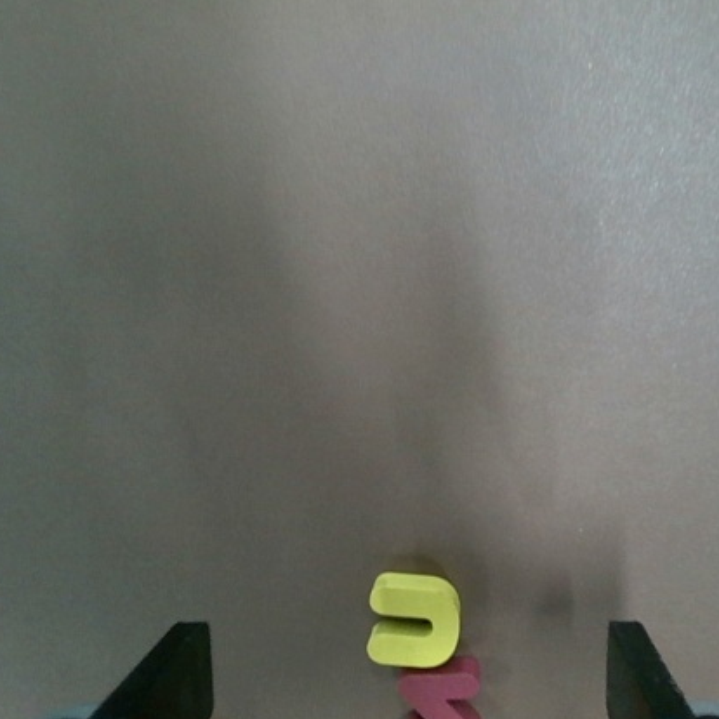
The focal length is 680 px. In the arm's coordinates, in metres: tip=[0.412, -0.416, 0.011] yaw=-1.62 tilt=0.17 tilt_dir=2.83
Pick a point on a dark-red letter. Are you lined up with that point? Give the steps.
Dark-red letter: at (443, 704)
Where the gripper would land: (416, 605)
Gap right in the image ≈ 0.007 m
Gap up in the image ≈ -0.031 m
Image right, in the arm's axes = (cos(yaw), sin(yaw)) = (cos(-1.62), sin(-1.62)) = (-0.049, -0.999)
Image up, in the arm's axes = (-sin(yaw), cos(yaw)) = (0.999, -0.049)
Move = gap right × image right + gap up × image up = 0.007 × (-0.049, -0.999) + (-0.031) × (0.999, -0.049) = (-0.031, -0.005) m
Goal = tip + move = (0.412, -0.416) + (-0.031, -0.005) = (0.381, -0.421) m
Distance to move = √((-0.031)² + (-0.005)²) = 0.031 m
Lined up (within 0.02 m)? 0.031 ≥ 0.02, so no
